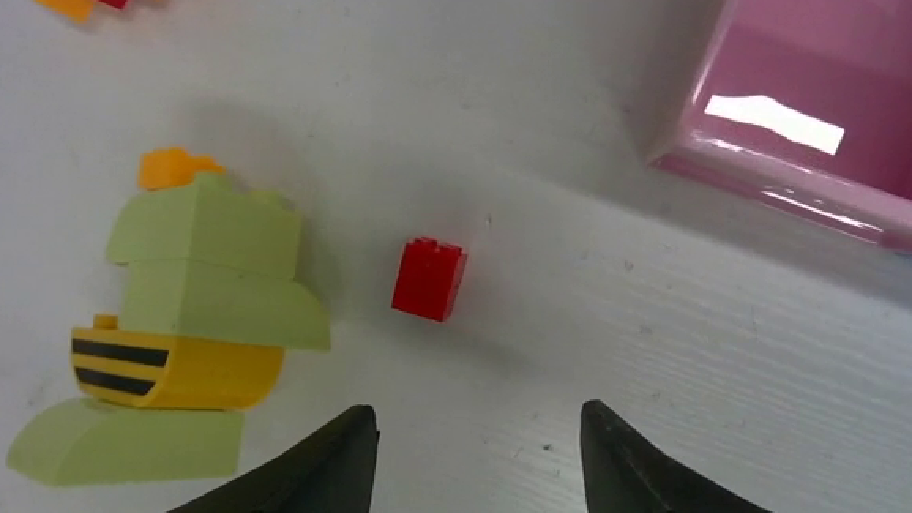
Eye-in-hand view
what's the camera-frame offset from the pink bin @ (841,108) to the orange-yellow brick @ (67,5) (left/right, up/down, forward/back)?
left by 8 inches / up by 1 inch / forward by 0 inches

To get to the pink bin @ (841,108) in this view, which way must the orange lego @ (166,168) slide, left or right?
right

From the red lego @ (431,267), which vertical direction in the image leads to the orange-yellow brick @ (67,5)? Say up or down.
up

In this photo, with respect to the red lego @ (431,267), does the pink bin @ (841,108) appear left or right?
right

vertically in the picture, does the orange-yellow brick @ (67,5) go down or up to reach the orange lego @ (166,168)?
down

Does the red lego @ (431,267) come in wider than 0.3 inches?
yes

